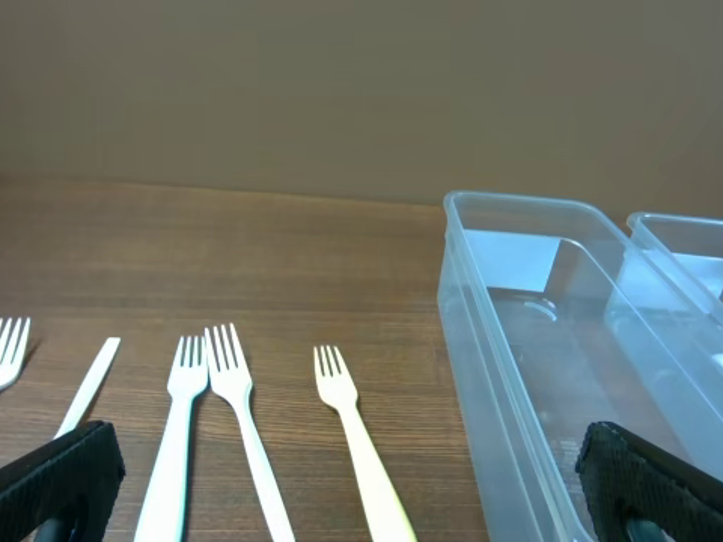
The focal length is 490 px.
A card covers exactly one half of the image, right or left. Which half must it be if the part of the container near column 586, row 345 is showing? left
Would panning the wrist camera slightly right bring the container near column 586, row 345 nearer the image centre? yes
